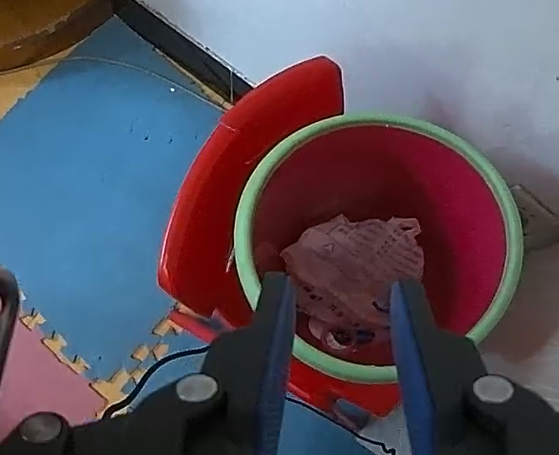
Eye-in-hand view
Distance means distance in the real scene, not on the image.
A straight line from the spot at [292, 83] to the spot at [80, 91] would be 65 cm long.
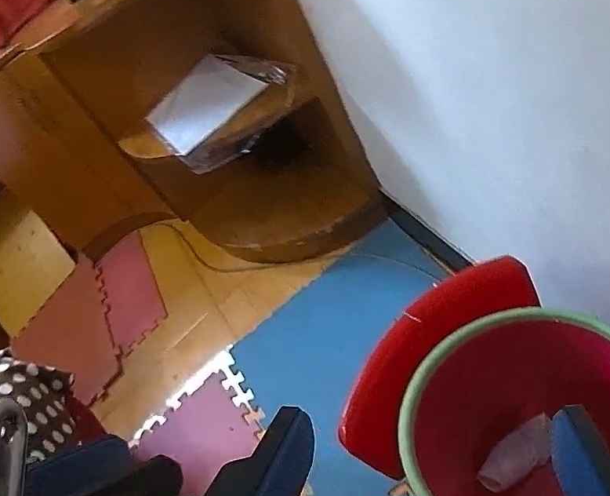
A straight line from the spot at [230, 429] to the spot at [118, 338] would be 54 cm long.
